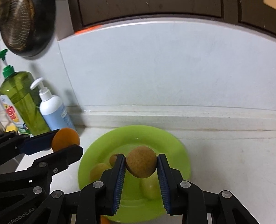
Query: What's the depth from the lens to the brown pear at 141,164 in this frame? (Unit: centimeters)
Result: 10.4 cm.
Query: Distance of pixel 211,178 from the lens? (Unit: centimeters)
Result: 22.2 cm.
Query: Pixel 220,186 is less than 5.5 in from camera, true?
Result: No.
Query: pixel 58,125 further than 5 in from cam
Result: Yes.
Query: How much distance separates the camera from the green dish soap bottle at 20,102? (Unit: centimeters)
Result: 23.7 cm.
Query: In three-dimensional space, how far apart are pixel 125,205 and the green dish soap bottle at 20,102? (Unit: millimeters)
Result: 308 mm.
